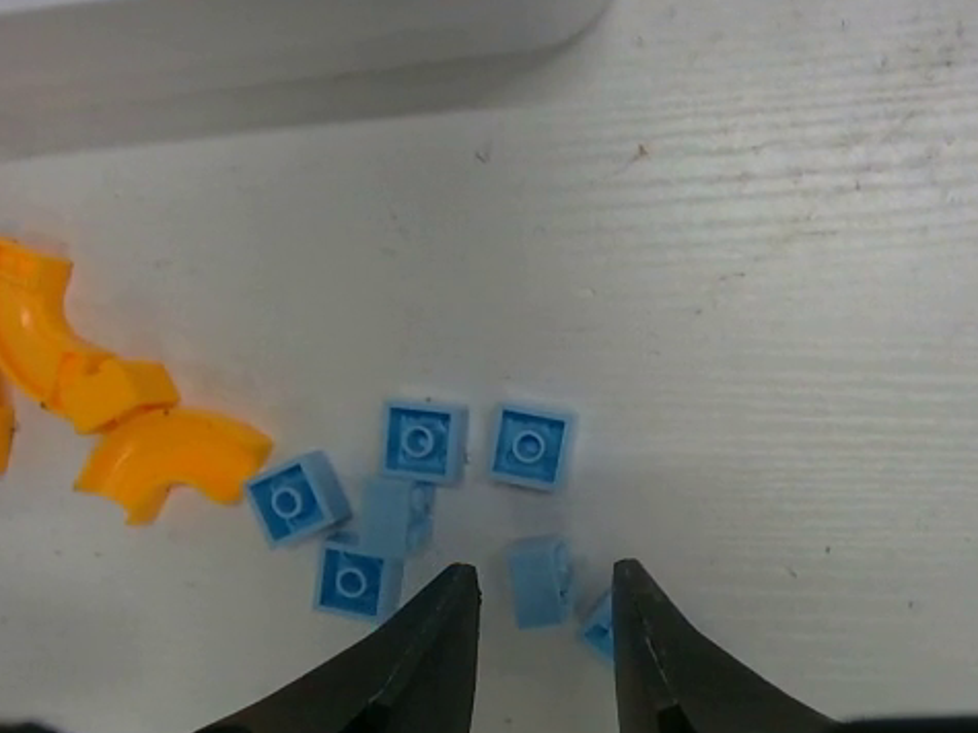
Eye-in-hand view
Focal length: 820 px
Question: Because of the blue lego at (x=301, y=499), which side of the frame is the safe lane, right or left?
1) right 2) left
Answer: 1)

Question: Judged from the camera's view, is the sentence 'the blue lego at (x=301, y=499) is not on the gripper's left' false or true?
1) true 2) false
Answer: 2)

